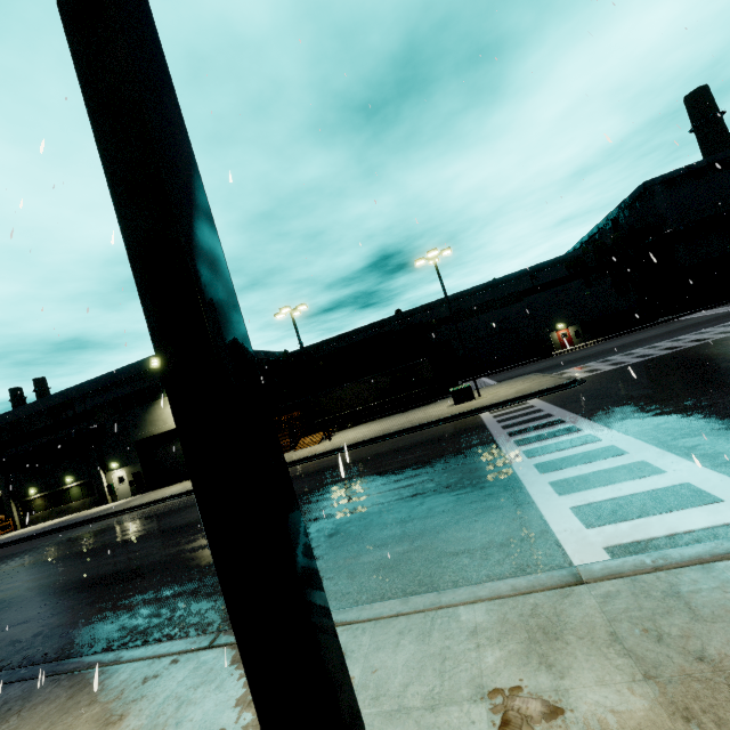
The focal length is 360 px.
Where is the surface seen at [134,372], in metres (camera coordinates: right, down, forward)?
(-19.86, 0.64, 31.39)

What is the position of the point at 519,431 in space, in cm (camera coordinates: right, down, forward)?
(541, 234, 1277)

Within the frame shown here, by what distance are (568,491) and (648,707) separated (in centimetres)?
481

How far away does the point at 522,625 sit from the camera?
3.76m

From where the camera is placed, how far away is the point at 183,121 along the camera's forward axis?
1.10 m

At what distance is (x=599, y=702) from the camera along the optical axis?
9.14ft

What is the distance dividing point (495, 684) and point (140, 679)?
4.72 meters

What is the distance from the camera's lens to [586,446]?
362 inches

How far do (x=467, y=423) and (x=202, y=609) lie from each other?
13255 mm

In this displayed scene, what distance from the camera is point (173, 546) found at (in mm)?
12047

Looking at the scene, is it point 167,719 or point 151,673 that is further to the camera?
point 151,673

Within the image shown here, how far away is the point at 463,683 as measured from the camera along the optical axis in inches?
130

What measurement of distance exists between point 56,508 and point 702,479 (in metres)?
45.3

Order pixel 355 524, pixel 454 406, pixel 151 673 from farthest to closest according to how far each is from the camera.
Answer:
pixel 454 406, pixel 355 524, pixel 151 673

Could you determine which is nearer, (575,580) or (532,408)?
(575,580)

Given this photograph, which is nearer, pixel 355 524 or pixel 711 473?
pixel 711 473

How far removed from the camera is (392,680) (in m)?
3.59

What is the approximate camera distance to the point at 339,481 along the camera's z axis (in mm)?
13812

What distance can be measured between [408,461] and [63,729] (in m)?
10.6

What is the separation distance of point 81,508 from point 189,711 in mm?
38545

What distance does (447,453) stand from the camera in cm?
1293

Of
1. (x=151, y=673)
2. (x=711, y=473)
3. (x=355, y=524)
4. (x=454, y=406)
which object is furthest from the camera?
(x=454, y=406)

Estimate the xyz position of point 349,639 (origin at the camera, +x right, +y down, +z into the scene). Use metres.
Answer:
(-0.19, 3.30, 4.39)
